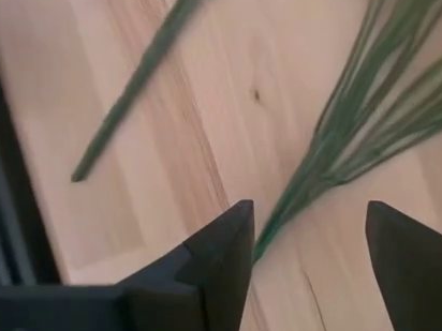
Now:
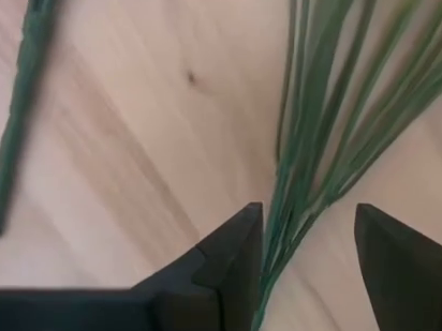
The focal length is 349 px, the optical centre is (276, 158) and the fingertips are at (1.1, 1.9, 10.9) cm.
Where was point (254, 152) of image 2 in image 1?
[288, 156]
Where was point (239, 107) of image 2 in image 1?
[285, 123]
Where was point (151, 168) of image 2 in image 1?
[209, 153]
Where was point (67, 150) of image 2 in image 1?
[152, 128]
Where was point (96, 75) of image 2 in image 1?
[190, 79]
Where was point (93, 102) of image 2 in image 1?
[183, 97]
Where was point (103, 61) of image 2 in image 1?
[198, 71]
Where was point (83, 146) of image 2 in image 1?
[165, 126]
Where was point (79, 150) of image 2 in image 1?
[162, 129]
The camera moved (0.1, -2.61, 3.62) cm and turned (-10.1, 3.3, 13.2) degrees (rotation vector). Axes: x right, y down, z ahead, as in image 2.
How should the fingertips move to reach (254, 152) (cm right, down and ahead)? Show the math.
Match in image 1: (288, 156)
Lens distortion: small
With the camera's turn undone = (288, 156) rotated by (10.1, -3.3, -13.2) degrees = (260, 94)
Parallax in y = 94 − 152 = -58 px
Pixels from centre = 94 − 158 = -64 px
Depth = (focal length × move down − pixels from centre × move ahead) / parallax = (349 × (-2.61) − (-64) × 3.62) / (-58) = (-910.89 − (-231.68)) / (-58) = -679.21 / (-58) = 11.7 cm
Right of the camera = (x − centre x) × depth / focal length = (254 − 276) × 11.7 / 349 = -0.7 cm
Down from the camera = (y − centre y) × depth / focal length = (152 − 158) × 11.7 / 349 = -0.2 cm
Offset = (right, down, depth) − fingertips = (-0.7, -0.2, 11.7) − (1.1, 1.9, 10.9) = (-1.8, -2.1, 0.8) cm
Would closing now pinch that exact spot? maybe
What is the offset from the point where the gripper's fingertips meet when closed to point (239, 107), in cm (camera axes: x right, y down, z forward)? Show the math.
Match in image 1: (285, 123)
Lens distortion: small
With the camera's turn undone = (285, 123) rotated by (10.1, -3.3, -13.2) degrees = (249, 61)
Parallax in y = 61 − 107 = -46 px
Pixels from centre = 61 − 158 = -97 px
Depth = (focal length × move down − pixels from centre × move ahead) / parallax = (349 × (-2.61) − (-97) × 3.62) / (-46) = (-910.89 − (-351.14)) / (-46) = -559.75 / (-46) = 12.2 cm
Right of the camera = (x − centre x) × depth / focal length = (239 − 276) × 12.2 / 349 = -1.3 cm
Down from the camera = (y − centre y) × depth / focal length = (107 − 158) × 12.2 / 349 = -1.8 cm
Offset = (right, down, depth) − fingertips = (-1.3, -1.8, 12.2) − (1.1, 1.9, 10.9) = (-2.4, -3.7, 1.3) cm
Would closing now pinch that exact spot? no
